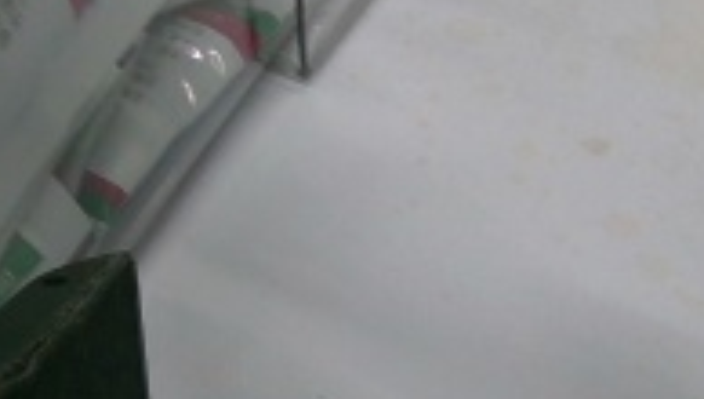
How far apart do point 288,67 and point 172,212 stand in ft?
0.143

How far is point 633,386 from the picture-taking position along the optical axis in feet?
0.449

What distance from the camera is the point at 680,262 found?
152 mm

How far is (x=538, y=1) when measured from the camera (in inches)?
7.77

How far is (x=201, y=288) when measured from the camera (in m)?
0.150

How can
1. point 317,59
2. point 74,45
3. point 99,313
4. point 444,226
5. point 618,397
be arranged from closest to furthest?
point 99,313
point 74,45
point 618,397
point 444,226
point 317,59

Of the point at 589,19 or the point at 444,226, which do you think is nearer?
the point at 444,226

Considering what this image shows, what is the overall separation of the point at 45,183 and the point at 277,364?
0.164ft

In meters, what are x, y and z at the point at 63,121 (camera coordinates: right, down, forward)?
(-0.042, -0.011, 0.118)

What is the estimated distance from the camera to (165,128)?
15.3 centimetres

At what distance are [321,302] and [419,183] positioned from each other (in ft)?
0.112

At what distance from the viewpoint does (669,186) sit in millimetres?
163

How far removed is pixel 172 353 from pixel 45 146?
0.149 ft

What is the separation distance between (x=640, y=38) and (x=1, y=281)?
0.490ft

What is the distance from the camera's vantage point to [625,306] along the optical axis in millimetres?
147

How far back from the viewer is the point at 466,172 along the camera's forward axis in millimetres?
166

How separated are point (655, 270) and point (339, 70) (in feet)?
0.268

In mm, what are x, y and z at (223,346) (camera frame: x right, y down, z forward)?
(-23, 27, 143)

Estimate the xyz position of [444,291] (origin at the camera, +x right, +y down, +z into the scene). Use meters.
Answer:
(0.018, 0.018, 0.149)

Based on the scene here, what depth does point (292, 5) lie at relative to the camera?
172mm

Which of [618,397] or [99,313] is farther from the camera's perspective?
[618,397]

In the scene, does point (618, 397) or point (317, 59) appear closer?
point (618, 397)

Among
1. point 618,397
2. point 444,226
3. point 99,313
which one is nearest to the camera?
point 99,313
